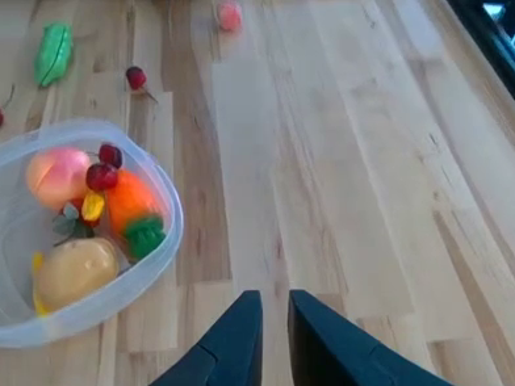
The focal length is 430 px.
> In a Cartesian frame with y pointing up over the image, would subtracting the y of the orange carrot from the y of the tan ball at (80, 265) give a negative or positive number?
negative
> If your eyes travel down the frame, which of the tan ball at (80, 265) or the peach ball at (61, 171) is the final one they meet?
the tan ball
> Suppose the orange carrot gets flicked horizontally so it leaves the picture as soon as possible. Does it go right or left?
left
